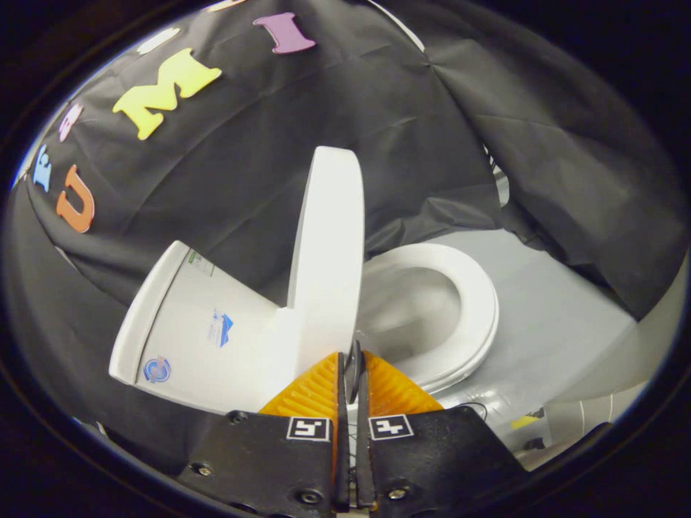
What depth would a depth sensor at the camera report for the surface at <496, 314>?
About 0.32m
Let me know whether the surface at <275, 116> is farther from the camera than 0.3m.
Yep
Depth reading at the surface at <462, 230>?
About 0.99m
